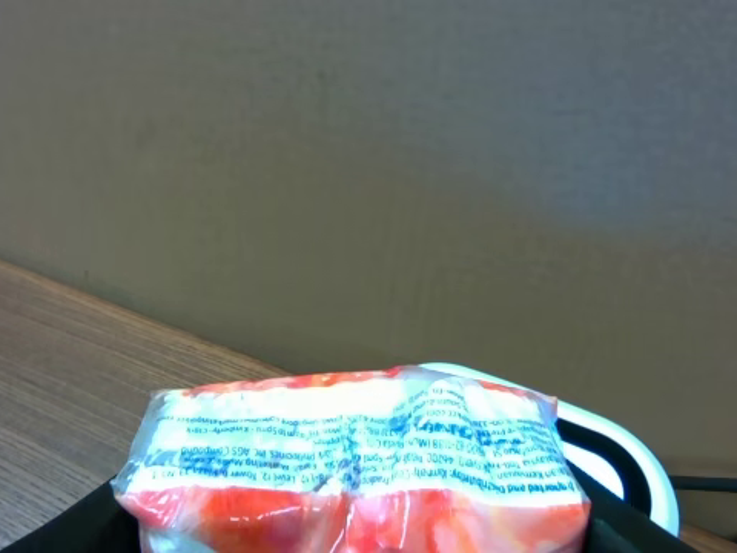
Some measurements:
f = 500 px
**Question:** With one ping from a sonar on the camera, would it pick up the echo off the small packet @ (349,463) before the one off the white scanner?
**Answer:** Yes

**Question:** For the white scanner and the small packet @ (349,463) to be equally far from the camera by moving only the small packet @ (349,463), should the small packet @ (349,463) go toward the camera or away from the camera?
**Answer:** Away from the camera

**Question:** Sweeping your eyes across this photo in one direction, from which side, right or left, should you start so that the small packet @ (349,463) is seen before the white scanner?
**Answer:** Left

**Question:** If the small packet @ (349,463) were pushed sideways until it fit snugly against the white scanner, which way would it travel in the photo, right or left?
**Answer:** Right

